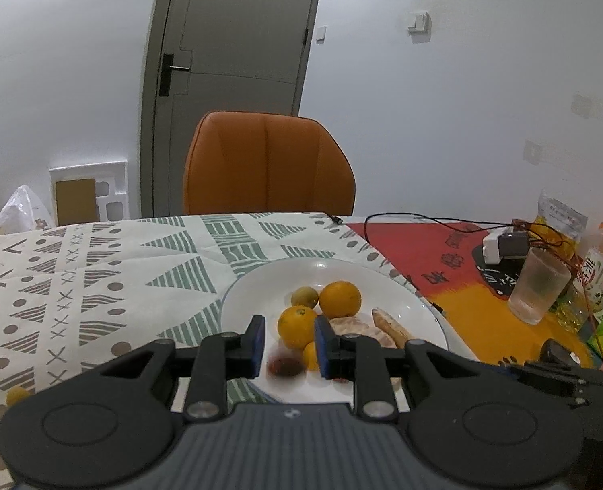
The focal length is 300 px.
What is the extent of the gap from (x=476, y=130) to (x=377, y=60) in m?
0.570

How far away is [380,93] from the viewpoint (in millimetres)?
1081

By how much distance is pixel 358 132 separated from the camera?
124.4 centimetres

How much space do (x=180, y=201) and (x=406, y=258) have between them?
144.2 cm

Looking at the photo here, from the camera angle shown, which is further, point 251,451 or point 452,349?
point 452,349

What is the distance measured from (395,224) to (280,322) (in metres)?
0.432

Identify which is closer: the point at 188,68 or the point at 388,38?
the point at 388,38

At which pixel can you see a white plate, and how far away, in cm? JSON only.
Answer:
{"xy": [249, 287], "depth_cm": 28.1}

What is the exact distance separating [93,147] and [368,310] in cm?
158.7

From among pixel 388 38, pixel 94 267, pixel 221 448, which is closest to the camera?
pixel 221 448

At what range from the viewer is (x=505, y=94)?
62.2 centimetres

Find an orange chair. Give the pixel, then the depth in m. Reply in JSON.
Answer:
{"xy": [268, 163], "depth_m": 0.773}

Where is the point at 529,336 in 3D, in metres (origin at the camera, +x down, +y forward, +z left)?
(0.134, 0.337, -0.345)

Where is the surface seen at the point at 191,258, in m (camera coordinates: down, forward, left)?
(0.017, 0.353, 0.136)

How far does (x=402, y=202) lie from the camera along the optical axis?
106.8 centimetres

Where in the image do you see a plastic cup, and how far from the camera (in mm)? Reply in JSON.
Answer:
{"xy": [540, 287], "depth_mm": 340}

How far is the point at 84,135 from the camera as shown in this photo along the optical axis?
3.852ft

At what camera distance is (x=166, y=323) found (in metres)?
0.253

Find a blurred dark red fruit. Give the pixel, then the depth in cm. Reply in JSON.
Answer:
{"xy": [283, 364], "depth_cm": 23.8}

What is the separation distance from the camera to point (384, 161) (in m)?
1.125

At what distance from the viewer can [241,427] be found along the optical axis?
0.052 meters
